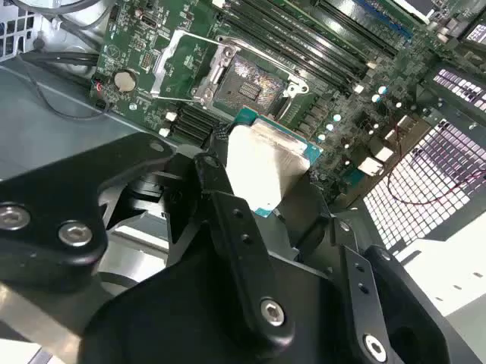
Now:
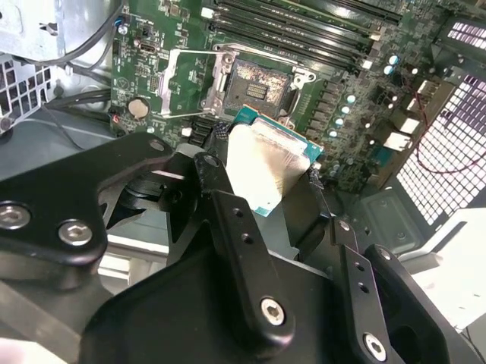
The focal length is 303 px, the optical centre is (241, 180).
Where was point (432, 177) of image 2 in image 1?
[396, 205]
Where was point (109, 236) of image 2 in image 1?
hidden
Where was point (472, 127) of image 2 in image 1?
[440, 166]
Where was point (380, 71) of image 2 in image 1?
[368, 98]
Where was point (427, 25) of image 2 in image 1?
[417, 65]
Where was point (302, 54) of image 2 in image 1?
[300, 65]
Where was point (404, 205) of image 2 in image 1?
[366, 227]
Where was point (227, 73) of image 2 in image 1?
[224, 67]
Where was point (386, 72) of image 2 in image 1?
[373, 100]
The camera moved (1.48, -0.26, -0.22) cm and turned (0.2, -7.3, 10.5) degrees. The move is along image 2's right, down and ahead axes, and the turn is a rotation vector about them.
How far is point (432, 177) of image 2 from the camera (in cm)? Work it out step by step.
Match in image 1: (396, 205)
Lens distortion: small
Without the rotation = (396, 205) rotated by (-0.2, 7.3, -10.5) degrees = (451, 173)
Shift in x = 451 - 432 = 19 px
Pixels from centre = 451 - 241 = 210 px
Depth = (focal length · move right - pixels from centre · move ahead) / shift = (303 · 1.48 - 210 · (-0.22)) / 19 = (448.44 - (-46.2)) / 19 = 494.64 / 19 = 26.0 cm
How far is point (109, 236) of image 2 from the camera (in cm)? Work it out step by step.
Match in image 1: hidden, so can't triangulate
Depth by eye ≈ 21.8 cm
